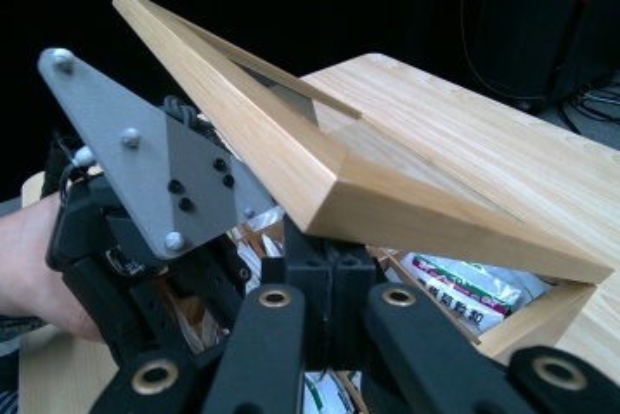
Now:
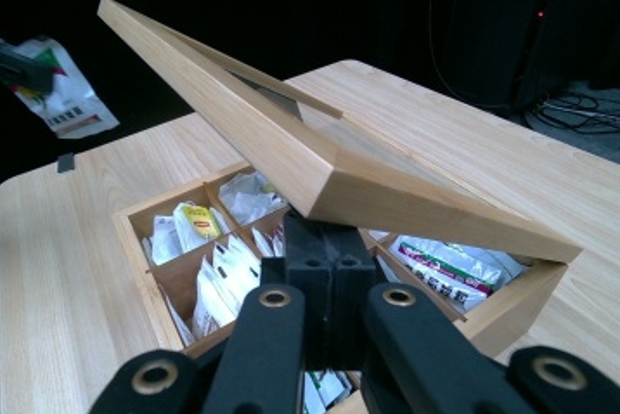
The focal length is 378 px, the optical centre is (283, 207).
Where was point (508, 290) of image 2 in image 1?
[528, 311]
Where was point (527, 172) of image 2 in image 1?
[558, 176]
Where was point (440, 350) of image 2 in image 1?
on the gripper
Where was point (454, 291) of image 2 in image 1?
[469, 310]
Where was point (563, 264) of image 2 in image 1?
[591, 285]
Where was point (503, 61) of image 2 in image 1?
[540, 50]
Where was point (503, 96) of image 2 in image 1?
[539, 87]
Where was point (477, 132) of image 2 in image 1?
[505, 132]
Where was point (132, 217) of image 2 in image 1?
hidden
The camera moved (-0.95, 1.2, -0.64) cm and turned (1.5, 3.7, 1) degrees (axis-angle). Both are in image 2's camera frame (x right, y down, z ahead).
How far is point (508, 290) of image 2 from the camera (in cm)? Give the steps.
Match in image 1: (528, 311)
Lens distortion: small
Without the rotation = (528, 311) rotated by (-1.5, -3.7, -1) degrees = (498, 314)
Parallax in y = 314 - 290 = 24 px
Pixels from centre = 314 - 207 = 107 px
Depth = (focal length * move down - pixels from centre * move ahead) / parallax = (378 * 1.2 - 107 * (-0.64)) / 24 = (453.6 - (-68.48)) / 24 = 522.08 / 24 = 21.8 cm
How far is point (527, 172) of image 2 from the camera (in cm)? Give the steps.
Match in image 1: (558, 176)
Lens distortion: small
Without the rotation = (558, 176) rotated by (-1.5, -3.7, -1) degrees = (521, 183)
Parallax in y = 183 - 172 = 11 px
Pixels from centre = 183 - 207 = -24 px
Depth = (focal length * move down - pixels from centre * move ahead) / parallax = (378 * 1.2 - (-24) * (-0.64)) / 11 = (453.6 - 15.36) / 11 = 438.24 / 11 = 39.8 cm
